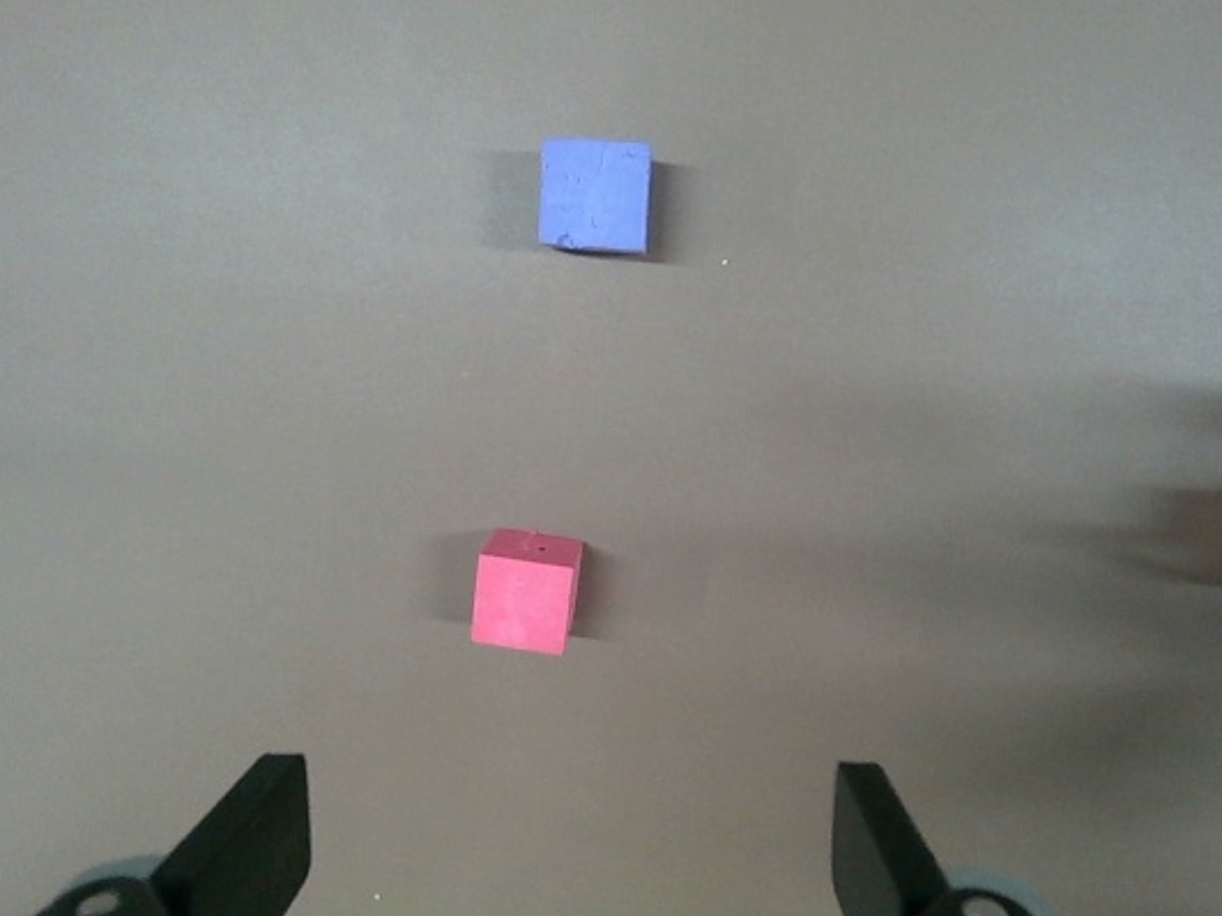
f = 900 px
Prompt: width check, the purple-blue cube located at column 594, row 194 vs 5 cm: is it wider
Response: Yep

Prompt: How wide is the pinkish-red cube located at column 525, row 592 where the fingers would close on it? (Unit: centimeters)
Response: Approx. 6.3 cm

